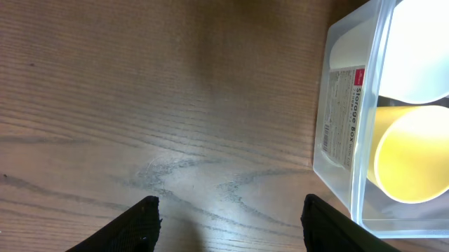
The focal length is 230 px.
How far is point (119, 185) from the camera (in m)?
0.251
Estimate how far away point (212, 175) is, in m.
0.257
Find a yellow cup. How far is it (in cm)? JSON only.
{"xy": [409, 157], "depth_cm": 19.9}
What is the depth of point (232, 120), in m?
0.246
